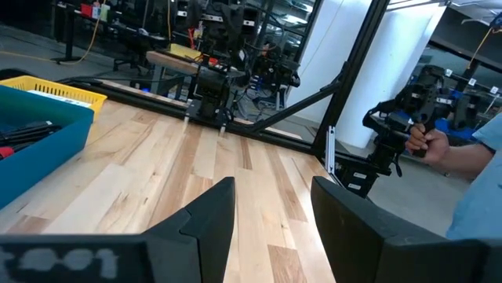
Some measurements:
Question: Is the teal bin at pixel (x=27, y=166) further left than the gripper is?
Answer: Yes

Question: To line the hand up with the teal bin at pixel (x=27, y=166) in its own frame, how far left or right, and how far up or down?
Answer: Left by 0.272 metres, then down by 0.068 metres

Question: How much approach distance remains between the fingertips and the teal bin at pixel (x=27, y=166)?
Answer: 0.168 metres

